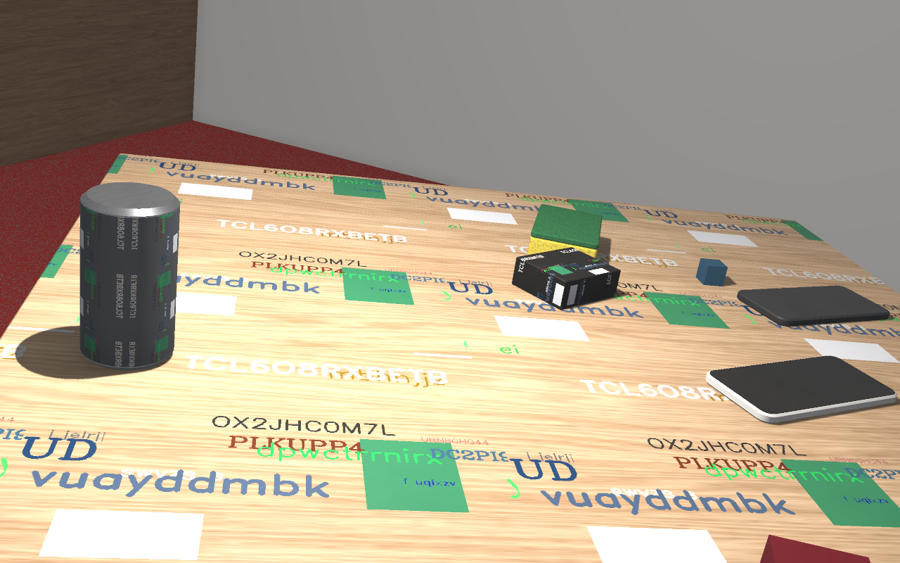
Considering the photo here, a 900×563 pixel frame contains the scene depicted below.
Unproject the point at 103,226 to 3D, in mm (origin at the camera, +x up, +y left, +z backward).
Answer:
(36, 231, -640)

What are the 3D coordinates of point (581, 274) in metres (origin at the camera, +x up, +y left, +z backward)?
(0.006, -0.126, -0.918)

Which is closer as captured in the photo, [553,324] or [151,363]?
[151,363]

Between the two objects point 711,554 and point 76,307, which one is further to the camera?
point 76,307

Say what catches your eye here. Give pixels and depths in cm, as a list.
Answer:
- phone (812, 305): 99.5 cm

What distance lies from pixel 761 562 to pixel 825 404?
0.25 metres

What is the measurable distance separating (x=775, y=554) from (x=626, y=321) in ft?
1.23

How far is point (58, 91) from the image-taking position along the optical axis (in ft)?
12.49

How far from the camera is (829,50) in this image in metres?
3.55

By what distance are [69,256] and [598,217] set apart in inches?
21.99

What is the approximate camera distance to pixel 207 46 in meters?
4.53

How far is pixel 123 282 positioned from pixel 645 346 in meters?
0.45

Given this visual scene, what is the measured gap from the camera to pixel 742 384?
793 millimetres

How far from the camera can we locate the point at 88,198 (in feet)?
2.12

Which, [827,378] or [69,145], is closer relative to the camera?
[827,378]

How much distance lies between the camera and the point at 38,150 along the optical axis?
3.79m

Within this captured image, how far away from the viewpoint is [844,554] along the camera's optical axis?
559 millimetres

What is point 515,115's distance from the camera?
13.364 feet
